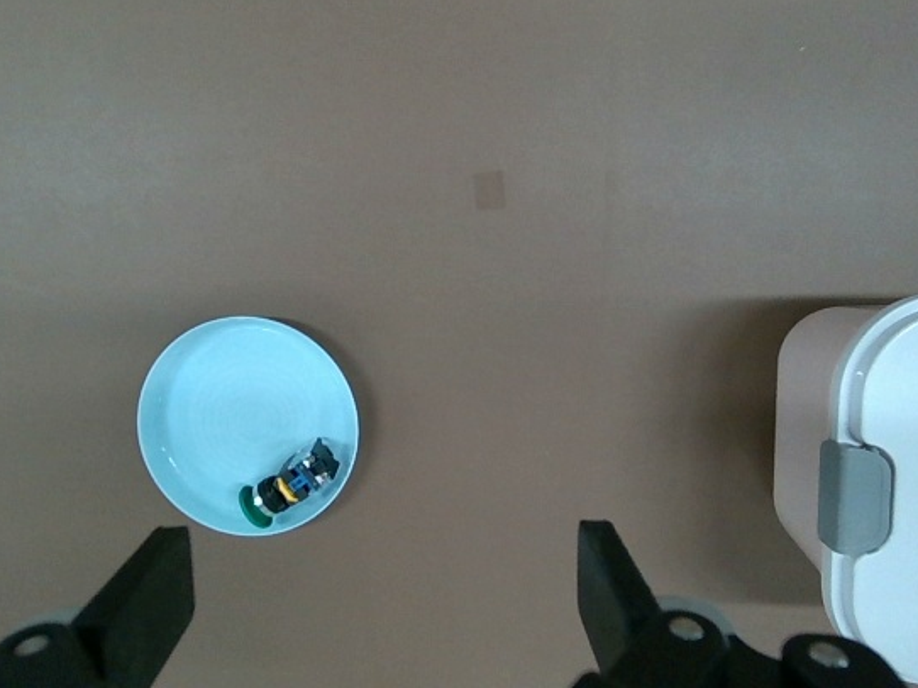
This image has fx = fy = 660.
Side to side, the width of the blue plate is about 7 inches.
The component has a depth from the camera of 20 inches.
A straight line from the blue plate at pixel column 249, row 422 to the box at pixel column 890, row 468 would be 18 inches long.
